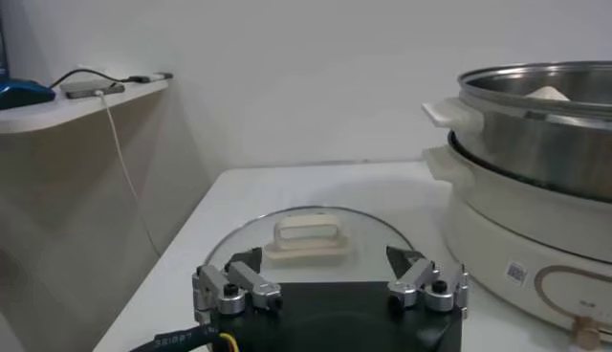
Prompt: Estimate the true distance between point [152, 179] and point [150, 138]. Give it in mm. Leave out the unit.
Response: 106

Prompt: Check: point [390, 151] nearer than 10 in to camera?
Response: No

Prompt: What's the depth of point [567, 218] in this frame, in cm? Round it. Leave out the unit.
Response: 26

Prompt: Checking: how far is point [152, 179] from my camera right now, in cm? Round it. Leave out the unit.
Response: 77

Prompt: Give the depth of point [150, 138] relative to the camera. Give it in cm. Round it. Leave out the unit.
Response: 73

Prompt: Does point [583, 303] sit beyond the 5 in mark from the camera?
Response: Yes

